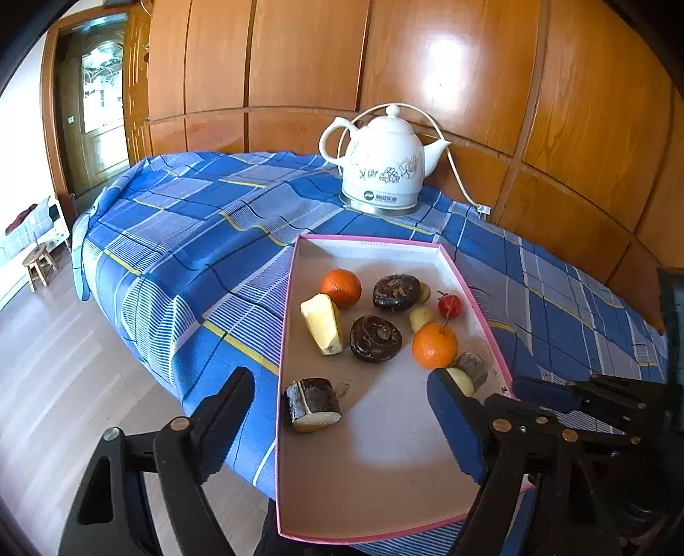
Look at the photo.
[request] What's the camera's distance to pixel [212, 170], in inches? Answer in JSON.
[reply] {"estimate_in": 23.2}
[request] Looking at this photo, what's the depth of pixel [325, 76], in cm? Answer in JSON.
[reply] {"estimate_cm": 48.9}
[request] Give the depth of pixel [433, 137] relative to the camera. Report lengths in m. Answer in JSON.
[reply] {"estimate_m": 0.483}
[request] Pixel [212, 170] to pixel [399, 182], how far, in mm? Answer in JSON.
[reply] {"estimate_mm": 503}
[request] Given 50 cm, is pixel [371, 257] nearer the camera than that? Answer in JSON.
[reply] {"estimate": true}
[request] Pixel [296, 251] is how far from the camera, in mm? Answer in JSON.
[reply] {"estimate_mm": 288}
